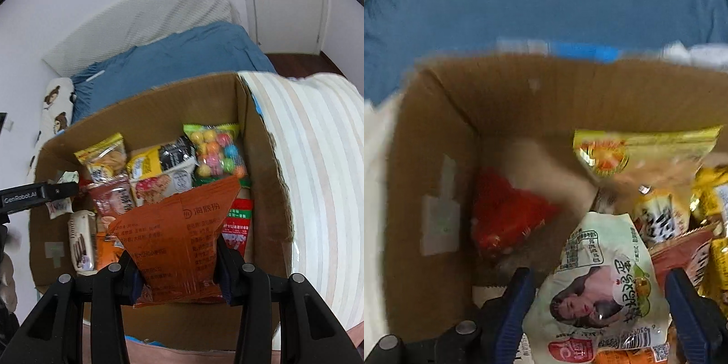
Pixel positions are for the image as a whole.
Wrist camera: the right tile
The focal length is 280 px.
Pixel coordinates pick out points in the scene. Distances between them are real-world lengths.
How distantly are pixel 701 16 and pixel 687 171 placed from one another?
0.67 meters

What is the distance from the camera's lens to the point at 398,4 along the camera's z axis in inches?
23.58

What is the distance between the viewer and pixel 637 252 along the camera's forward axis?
0.384 feet

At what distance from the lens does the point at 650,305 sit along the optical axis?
0.358 ft

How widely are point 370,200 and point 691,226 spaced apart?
0.25 meters

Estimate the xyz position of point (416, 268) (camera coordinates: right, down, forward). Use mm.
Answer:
(-65, 40, 121)

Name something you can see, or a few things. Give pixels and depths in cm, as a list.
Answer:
- open cardboard box [437, 145]: 13.7 cm
- red packet [505, 213]: 16.4 cm

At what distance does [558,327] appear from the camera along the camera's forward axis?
0.360ft

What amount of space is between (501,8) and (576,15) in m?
0.18

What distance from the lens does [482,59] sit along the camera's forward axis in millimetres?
104

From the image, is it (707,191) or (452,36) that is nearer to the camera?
(707,191)

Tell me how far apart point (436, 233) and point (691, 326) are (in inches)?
5.06

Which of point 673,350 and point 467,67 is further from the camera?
point 673,350

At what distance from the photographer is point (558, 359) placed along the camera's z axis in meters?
0.11

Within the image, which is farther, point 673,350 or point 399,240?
point 673,350

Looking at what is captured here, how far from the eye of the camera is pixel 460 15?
22.84 inches

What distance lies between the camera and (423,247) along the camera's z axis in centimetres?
13.0

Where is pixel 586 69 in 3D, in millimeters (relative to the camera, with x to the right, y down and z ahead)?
(15, -46, 106)
